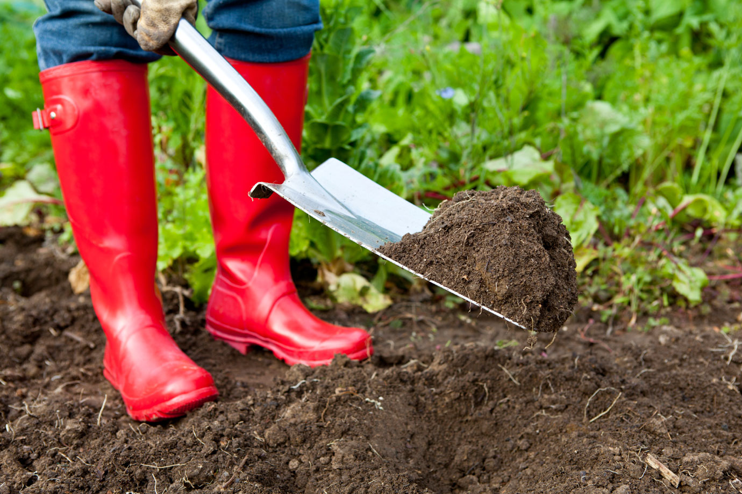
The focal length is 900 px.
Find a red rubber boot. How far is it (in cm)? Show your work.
Position in the image: (120, 229)
Endpoints: (81, 63), (162, 419)
Apparent size = sqrt((162 - 81)^2 + (419 - 63)^2) = 365 px
Physical size: about 40.5 cm
Depth = focal length * physical size / apparent size = 900 * 40.5 / 365 = 99.9 cm
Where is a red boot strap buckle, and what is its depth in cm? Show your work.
Position in the image: (56, 115)
Endpoints: (33, 122), (76, 108)
Apparent size = sqrt((76 - 33)^2 + (122 - 108)^2) = 45 px
Physical size: about 4.9 cm
Depth = focal length * physical size / apparent size = 900 * 4.9 / 45 = 98.0 cm
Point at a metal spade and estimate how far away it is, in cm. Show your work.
Position in the image: (299, 183)
Endpoints: (136, 3), (521, 326)
Apparent size = sqrt((521 - 136)^2 + (326 - 3)^2) = 503 px
Physical size: about 50.3 cm
Depth = focal length * physical size / apparent size = 900 * 50.3 / 503 = 90.0 cm
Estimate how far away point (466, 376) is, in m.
1.000
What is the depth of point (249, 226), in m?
1.079
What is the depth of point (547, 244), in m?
0.873
